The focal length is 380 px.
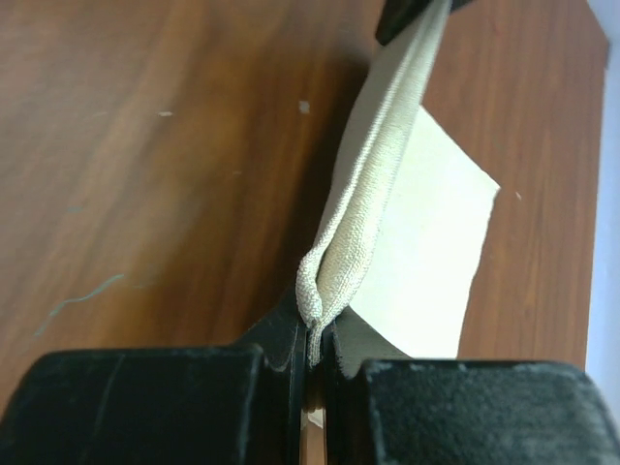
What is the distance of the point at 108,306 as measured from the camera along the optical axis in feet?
0.557

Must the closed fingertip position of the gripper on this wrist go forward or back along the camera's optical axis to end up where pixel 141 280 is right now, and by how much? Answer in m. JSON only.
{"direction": "forward", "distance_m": 0.029}

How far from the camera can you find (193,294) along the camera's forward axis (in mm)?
192

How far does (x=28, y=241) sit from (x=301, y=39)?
0.633 feet

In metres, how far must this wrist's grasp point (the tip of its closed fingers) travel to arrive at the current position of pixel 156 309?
0.084

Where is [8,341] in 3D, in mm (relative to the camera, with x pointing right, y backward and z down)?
(-122, -149, 41)

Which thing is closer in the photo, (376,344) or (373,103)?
(376,344)

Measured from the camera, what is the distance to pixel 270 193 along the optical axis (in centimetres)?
22.3

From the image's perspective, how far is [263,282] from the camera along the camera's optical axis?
216mm

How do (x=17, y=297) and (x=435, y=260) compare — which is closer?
(x=17, y=297)

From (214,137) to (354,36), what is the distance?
14.1cm

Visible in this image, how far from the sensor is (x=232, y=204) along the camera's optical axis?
208mm

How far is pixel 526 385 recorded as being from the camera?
32mm

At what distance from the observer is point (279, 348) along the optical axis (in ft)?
0.261

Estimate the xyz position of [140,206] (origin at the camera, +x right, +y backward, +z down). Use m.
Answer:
(-0.083, -0.179, -0.015)

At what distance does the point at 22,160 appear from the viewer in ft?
0.497

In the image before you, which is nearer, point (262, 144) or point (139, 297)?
point (139, 297)

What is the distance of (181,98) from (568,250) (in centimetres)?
48.1

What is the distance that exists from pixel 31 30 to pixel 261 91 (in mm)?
109

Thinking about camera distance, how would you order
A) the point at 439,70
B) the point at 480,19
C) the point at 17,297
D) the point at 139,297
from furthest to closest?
1. the point at 480,19
2. the point at 439,70
3. the point at 139,297
4. the point at 17,297

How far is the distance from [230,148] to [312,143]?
0.189 feet

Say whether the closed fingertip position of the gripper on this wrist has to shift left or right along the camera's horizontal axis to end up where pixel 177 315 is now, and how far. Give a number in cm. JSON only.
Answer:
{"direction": "left", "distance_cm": 6.8}

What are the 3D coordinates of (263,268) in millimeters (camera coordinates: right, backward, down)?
(-31, -217, 17)

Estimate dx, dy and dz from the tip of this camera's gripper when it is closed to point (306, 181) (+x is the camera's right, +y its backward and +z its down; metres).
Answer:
(-0.006, -0.090, -0.054)

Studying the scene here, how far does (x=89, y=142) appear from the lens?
16.7cm

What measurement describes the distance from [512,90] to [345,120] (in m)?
0.261

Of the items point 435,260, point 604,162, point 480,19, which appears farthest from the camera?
point 604,162
